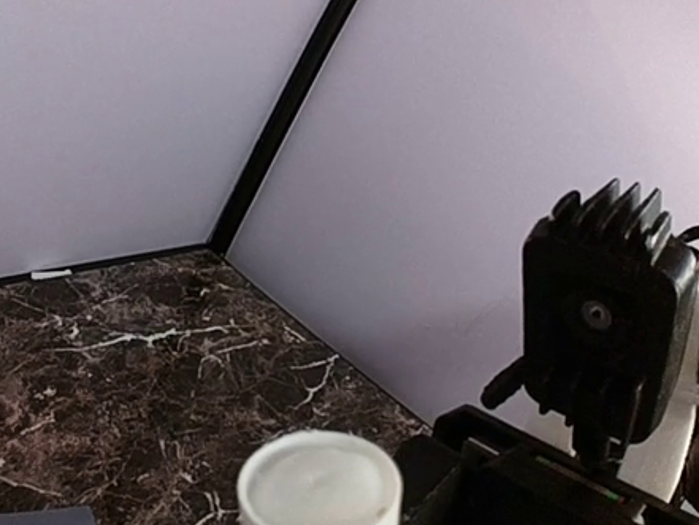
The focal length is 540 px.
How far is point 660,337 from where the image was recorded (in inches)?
4.13

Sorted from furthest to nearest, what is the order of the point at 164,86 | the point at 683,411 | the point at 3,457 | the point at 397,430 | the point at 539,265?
the point at 397,430, the point at 164,86, the point at 3,457, the point at 683,411, the point at 539,265

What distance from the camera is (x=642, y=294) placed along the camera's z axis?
10.2cm

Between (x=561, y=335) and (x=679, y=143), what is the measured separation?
704 millimetres

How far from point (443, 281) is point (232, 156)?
40.6 centimetres

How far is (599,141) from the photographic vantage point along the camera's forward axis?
0.713 meters

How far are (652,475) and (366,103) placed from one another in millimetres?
783

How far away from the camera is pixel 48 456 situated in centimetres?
42.0

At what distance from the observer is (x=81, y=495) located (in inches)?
16.03

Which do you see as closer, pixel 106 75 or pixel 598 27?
pixel 106 75

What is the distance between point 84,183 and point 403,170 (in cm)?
47.7

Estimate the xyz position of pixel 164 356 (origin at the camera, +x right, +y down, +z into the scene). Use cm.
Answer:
(-22.6, 11.5, 63.4)

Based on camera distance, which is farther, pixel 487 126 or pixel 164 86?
pixel 487 126

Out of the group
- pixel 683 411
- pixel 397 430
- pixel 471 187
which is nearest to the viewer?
pixel 683 411

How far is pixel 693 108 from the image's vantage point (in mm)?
645

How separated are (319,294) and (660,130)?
61.1 centimetres

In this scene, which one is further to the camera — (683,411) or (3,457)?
(3,457)

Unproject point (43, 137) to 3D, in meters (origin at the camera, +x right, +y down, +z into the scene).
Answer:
(-0.350, -0.144, 0.546)

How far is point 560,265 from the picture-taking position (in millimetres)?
113

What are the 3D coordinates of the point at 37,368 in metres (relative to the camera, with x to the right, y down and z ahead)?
(-0.325, 0.113, 0.497)

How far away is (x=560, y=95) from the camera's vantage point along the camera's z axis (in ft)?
2.392

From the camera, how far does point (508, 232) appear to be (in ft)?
2.593

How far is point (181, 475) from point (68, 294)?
290mm
